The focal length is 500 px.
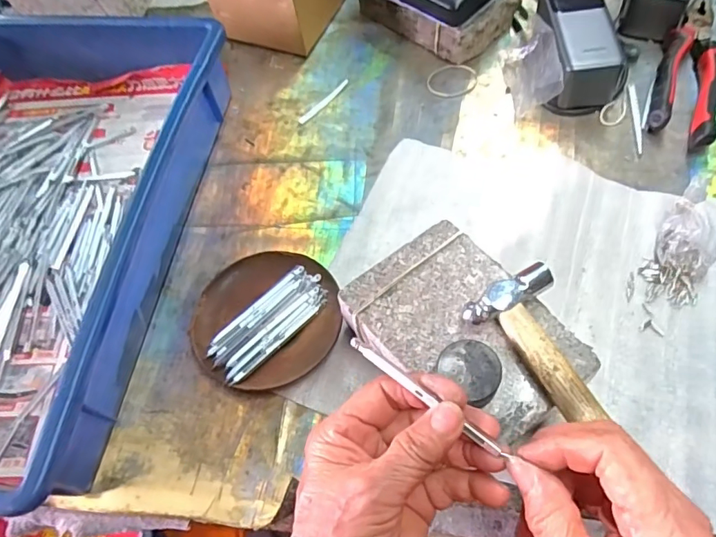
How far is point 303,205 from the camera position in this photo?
46.0 cm

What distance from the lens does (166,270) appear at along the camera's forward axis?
1.446ft

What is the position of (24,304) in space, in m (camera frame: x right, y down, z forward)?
(-0.273, 0.031, 0.433)

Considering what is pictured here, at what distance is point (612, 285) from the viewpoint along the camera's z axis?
38.6cm

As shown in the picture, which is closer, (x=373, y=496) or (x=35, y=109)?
(x=373, y=496)

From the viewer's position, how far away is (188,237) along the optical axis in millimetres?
462

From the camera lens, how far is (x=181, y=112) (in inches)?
17.16

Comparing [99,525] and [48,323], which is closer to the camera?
[99,525]

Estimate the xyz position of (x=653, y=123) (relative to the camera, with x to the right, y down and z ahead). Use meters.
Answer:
(0.274, -0.133, 0.449)

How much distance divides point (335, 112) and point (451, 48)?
134 mm

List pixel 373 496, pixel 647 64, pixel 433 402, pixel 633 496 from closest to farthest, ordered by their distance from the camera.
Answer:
pixel 633 496 → pixel 373 496 → pixel 433 402 → pixel 647 64

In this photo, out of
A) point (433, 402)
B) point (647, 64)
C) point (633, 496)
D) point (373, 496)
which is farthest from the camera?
point (647, 64)

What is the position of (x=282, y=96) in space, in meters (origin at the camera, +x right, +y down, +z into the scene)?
(-0.075, -0.175, 0.534)

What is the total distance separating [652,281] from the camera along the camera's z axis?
0.385 meters

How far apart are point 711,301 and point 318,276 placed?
310 millimetres

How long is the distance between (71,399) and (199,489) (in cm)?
10.4

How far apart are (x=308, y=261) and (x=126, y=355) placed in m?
0.155

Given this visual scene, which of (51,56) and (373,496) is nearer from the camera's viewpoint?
(373,496)

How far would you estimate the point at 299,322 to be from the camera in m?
0.390

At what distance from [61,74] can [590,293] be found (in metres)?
0.576

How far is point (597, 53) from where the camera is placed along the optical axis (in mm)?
445

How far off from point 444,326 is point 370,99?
0.290 metres

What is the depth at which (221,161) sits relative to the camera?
19.74 inches
